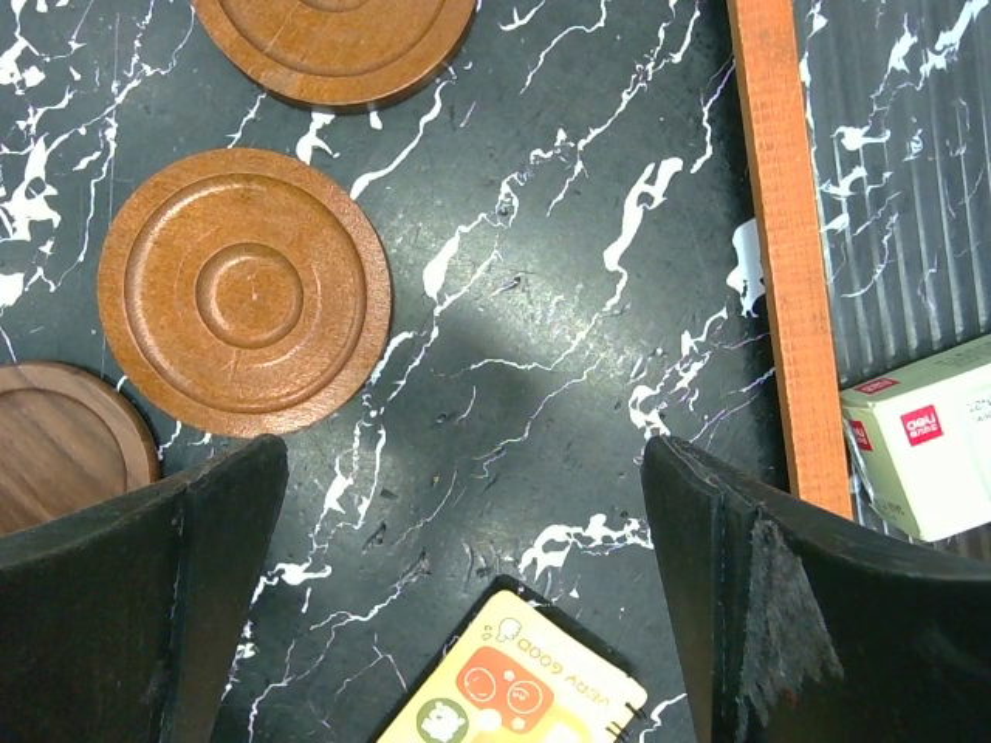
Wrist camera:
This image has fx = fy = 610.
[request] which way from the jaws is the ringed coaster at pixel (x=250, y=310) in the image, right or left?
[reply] left
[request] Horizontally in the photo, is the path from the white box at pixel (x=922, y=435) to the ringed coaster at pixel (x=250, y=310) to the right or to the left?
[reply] left
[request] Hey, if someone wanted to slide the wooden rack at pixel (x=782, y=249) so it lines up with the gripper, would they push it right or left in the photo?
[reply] left
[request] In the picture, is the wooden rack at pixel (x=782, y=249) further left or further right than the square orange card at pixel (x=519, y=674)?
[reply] right
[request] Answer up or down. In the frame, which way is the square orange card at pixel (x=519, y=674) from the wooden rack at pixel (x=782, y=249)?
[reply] down
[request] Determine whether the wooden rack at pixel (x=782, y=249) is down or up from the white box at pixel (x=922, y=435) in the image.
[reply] up
